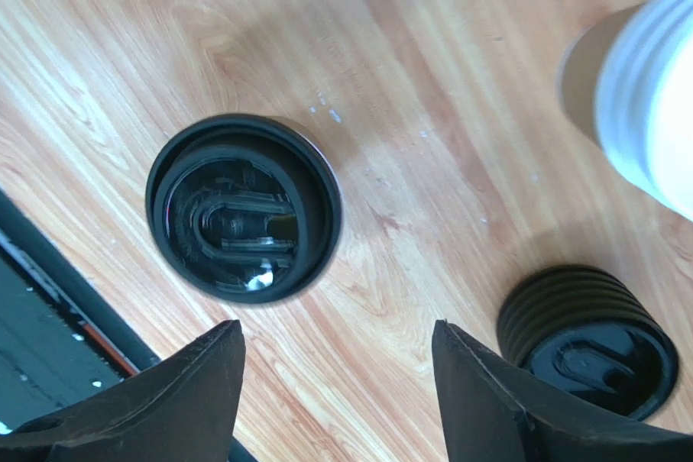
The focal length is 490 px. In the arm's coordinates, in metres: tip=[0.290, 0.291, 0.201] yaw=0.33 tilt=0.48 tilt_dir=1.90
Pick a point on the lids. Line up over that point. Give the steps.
Lids: at (588, 344)
Where the gripper would land: (339, 241)
Offset right in the image ≈ 0.144 m
Offset up in the image ≈ -0.079 m
Image right, in the arm's axes = (cos(yaw), sin(yaw)) = (cos(0.33), sin(0.33)) = (0.946, 0.324)
Image up, in the arm's axes = (-sin(yaw), cos(yaw)) = (-0.324, 0.946)
Move = offset right × image right + offset up × image up = 0.144 × (0.946, 0.324) + (-0.079) × (-0.324, 0.946) = (0.162, -0.028) m
New position = tip + move = (0.290, 0.291) + (0.162, -0.028) = (0.452, 0.263) m
Distance to move = √(0.162² + (-0.028)²) = 0.164 m
Lined up before moving (within 0.02 m)? 0.164 ≥ 0.02, so no
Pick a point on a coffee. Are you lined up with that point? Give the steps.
Coffee: at (243, 224)
Where the gripper would land: (339, 241)
Offset right in the image ≈ -0.041 m
Offset up in the image ≈ 0.012 m
Image right, in the arm's axes = (cos(yaw), sin(yaw)) = (cos(0.33), sin(0.33)) = (0.946, 0.324)
Image up, in the arm's axes = (-sin(yaw), cos(yaw)) = (-0.324, 0.946)
Move = offset right × image right + offset up × image up = -0.041 × (0.946, 0.324) + 0.012 × (-0.324, 0.946) = (-0.043, -0.002) m
New position = tip + move = (0.290, 0.291) + (-0.043, -0.002) = (0.247, 0.289) m
Distance to move = √((-0.043)² + (-0.002)²) = 0.043 m
Lined up (within 0.02 m)? 0.043 ≥ 0.02, so no
